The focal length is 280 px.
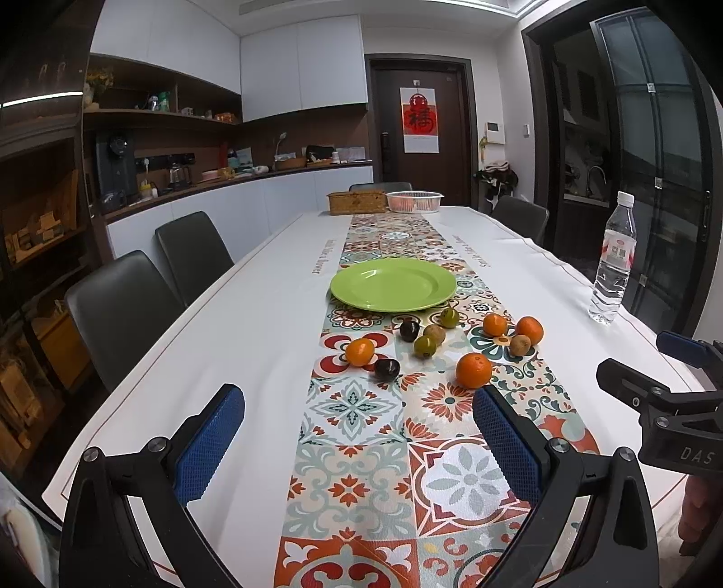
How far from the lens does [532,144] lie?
1534 millimetres

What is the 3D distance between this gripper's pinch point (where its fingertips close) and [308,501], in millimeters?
132

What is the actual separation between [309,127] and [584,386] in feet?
8.18

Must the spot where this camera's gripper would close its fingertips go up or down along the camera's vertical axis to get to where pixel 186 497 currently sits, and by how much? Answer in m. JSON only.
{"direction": "down", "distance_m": 0.020}

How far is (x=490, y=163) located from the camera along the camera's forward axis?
6.771 feet

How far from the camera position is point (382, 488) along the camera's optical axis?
0.18m

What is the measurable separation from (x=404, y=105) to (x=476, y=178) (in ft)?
3.13

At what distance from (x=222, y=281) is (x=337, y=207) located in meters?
0.74

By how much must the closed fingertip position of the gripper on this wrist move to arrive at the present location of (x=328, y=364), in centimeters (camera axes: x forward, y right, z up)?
(19.8, -3.6, -3.4)

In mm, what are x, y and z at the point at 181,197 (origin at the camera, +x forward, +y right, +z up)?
(1035, -824, 511)

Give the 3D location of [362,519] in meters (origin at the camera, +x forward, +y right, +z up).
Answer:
(0.163, 0.003, -0.157)

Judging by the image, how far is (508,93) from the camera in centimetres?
162.2

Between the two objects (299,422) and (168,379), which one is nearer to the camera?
(299,422)

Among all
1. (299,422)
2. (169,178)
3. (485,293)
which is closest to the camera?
(299,422)

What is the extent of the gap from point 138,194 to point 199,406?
1.46 m

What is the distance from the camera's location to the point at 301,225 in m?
1.06

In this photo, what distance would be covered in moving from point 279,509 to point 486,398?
182 millimetres

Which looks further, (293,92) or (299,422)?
(293,92)

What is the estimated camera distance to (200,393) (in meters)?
0.29

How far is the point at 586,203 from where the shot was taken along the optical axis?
163.3 cm

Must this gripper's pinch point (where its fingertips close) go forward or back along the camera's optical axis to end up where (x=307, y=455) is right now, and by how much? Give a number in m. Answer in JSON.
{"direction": "forward", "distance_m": 0.087}

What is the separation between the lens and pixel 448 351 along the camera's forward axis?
331mm

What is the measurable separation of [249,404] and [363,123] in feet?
7.84

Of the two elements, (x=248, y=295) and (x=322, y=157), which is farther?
(x=322, y=157)

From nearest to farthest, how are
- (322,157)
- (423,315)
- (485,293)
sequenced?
(423,315) < (485,293) < (322,157)

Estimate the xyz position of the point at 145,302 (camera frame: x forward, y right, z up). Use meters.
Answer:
(0.677, -0.660, 0.016)

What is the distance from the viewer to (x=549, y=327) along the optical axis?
13.77 inches
